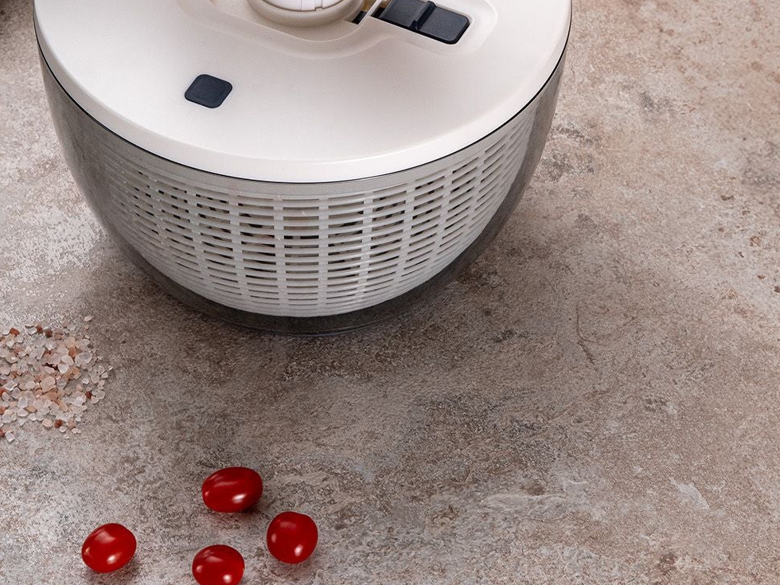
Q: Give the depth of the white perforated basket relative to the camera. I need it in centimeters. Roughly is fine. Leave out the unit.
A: 93
